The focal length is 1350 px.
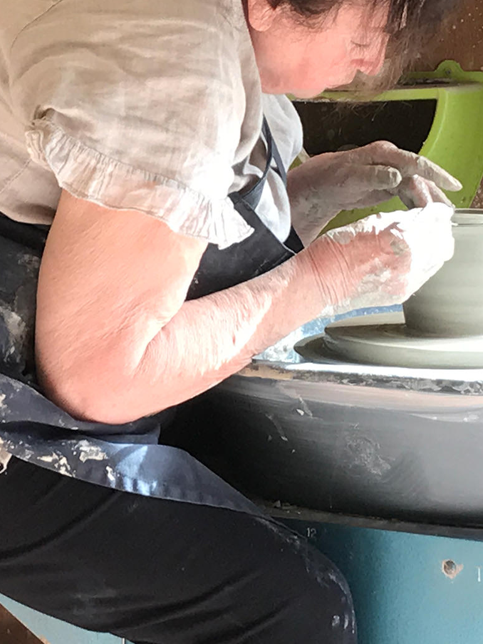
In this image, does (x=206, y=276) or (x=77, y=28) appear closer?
(x=77, y=28)

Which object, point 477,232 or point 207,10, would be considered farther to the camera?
point 477,232

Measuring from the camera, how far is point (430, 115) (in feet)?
7.47

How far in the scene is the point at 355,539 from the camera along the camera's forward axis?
121 centimetres

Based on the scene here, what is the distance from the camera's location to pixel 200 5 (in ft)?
3.56

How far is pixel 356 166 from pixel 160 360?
0.55 m

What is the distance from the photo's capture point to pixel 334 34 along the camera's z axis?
120 cm

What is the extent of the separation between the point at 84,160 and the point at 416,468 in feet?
1.25

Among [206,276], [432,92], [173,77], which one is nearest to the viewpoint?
[173,77]

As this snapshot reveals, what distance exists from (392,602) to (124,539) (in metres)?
0.24

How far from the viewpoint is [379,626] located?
1.21 meters

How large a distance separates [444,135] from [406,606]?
48.1 inches

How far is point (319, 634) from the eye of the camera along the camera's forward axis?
116 centimetres

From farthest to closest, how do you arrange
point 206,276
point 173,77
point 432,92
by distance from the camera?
1. point 432,92
2. point 206,276
3. point 173,77

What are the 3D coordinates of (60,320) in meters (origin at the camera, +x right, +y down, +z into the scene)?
(-0.15, 0.00, 1.10)

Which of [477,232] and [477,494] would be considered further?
[477,232]

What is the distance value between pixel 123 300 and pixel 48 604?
0.33m

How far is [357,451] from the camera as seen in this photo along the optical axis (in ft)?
3.76

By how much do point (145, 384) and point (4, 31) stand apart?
0.32 m

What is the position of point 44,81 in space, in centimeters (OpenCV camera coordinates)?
(-15, -19, 104)

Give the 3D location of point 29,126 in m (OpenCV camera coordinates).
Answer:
(-0.16, -0.15, 1.03)

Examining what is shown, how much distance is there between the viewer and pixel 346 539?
1.22 meters

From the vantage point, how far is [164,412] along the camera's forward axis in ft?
4.30
